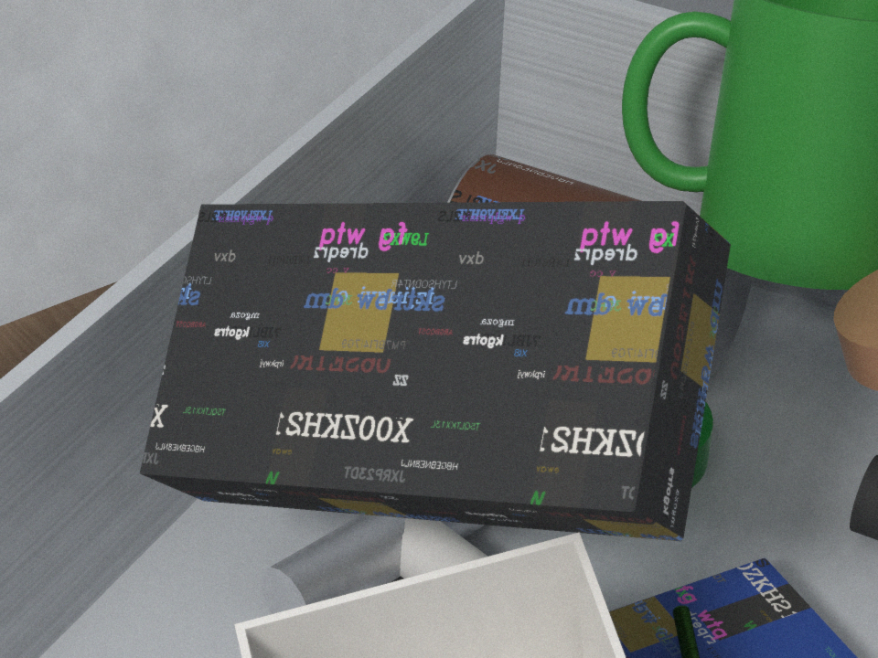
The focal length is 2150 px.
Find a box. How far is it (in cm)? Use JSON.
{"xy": [444, 362], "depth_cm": 64.0}
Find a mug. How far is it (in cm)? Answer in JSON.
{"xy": [780, 136], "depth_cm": 79.3}
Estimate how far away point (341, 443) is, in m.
0.650
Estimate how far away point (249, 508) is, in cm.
81.8
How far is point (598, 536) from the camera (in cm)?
81.1
